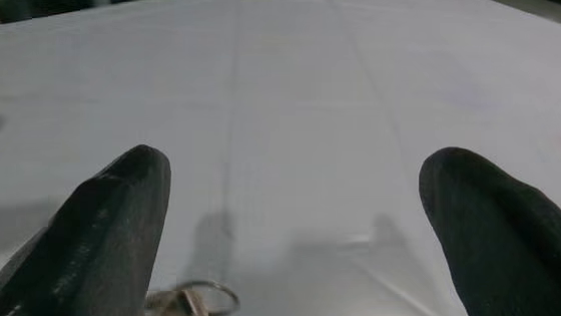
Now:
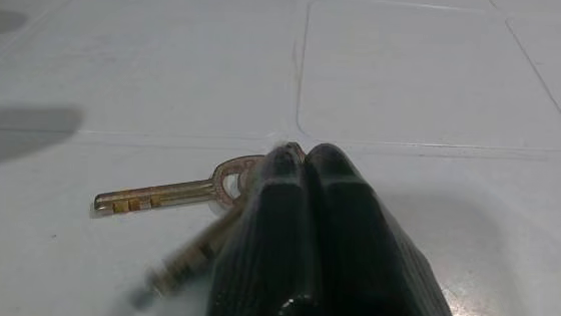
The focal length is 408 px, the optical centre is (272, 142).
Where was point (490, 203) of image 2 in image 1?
[367, 278]
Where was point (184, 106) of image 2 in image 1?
hidden
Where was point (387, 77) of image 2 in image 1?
[292, 178]
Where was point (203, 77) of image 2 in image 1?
hidden
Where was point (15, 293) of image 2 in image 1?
out of view
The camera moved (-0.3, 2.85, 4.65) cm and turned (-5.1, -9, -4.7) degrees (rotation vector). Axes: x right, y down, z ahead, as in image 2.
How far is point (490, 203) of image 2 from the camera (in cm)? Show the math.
In image 1: (367, 278)
Lens distortion: small
Corrected for the turn = (367, 278) rotated by (5.1, 9, 4.7) degrees = (424, 254)
Disparity in x = 424 - 490 = -66 px
Pixels from centre = 424 - 272 = 152 px
Depth = (focal length × move right - pixels from centre × move ahead) / disparity = (408 × (-0.3) - 152 × 4.65) / (-66) = (-122.4 - 706.8) / (-66) = -829.2 / (-66) = 12.6 cm
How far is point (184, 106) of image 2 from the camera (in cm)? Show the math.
In image 1: hidden, so can't triangulate
Depth by eye ≈ 14.3 cm
